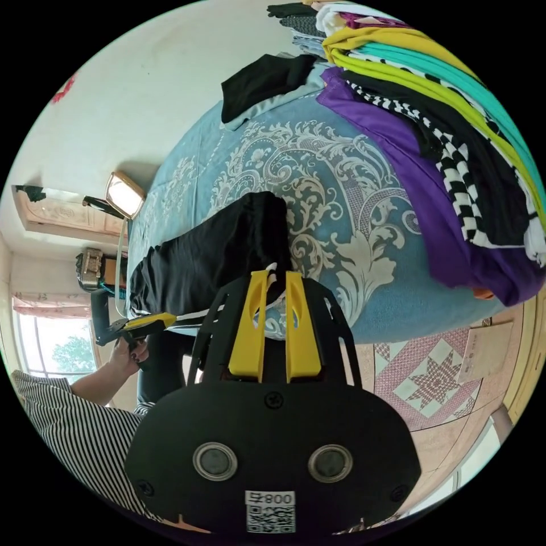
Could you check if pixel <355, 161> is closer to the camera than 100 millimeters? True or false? False
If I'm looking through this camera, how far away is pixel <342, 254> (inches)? Around 8.0 inches.
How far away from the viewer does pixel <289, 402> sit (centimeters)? Approximately 4.4 centimeters.
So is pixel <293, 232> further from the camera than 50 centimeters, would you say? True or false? False
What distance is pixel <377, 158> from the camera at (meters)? It's 0.176 meters away.
